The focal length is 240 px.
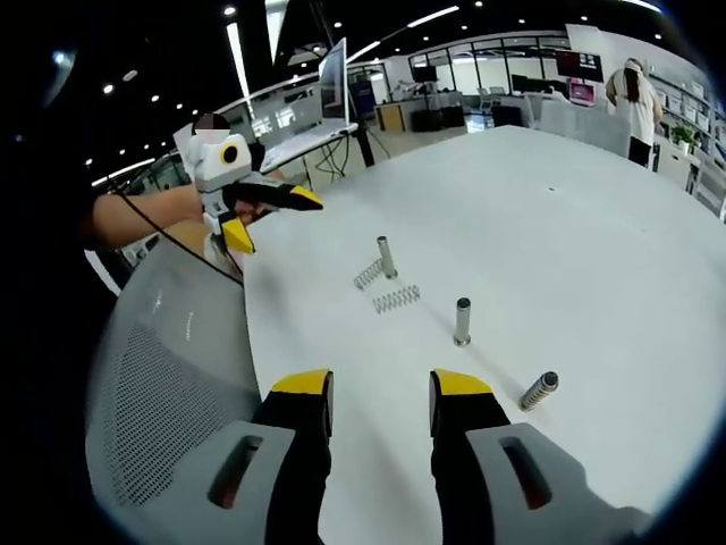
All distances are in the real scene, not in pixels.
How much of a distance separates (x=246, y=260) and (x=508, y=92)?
5996 millimetres

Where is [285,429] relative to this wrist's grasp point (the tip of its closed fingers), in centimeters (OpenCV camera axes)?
(-3.2, -1.1, -6.6)

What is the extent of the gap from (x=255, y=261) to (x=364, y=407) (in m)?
0.364

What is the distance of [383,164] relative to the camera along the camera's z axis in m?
0.696

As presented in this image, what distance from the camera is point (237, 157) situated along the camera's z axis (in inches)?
9.85

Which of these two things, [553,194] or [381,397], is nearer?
[381,397]

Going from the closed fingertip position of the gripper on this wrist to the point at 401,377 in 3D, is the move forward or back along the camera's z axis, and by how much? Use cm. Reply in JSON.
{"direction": "forward", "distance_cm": 7.7}

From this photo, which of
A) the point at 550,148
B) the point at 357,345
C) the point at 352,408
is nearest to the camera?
the point at 352,408

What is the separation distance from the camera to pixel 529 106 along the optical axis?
1.697 meters

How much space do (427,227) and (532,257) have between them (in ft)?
0.557

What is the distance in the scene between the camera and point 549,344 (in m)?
0.176

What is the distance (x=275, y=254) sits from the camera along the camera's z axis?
1.428 feet

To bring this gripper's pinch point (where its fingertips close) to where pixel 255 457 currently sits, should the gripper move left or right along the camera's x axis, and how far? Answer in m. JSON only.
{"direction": "left", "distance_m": 0.036}

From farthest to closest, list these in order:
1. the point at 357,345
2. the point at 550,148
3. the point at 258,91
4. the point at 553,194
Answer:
1. the point at 258,91
2. the point at 550,148
3. the point at 553,194
4. the point at 357,345

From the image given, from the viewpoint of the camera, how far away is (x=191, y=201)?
26.4cm

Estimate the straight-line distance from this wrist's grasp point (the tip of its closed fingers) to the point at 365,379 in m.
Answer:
0.095

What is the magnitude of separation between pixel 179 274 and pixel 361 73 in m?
5.883

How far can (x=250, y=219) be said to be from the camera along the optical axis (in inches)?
13.13

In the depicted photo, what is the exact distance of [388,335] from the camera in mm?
242

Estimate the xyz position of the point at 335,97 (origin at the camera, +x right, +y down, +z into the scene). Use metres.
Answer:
(-0.108, -0.471, 0.537)

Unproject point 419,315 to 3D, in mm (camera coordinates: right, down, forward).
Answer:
(48, 50, 251)

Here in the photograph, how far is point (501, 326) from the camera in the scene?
210 millimetres

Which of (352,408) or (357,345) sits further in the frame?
(357,345)

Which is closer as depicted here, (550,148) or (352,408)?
(352,408)

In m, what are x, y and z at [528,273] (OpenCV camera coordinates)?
(0.184, 0.006, 0.247)

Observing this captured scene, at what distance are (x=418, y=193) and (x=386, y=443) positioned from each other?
43.8 cm

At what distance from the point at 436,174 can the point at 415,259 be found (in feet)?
1.026
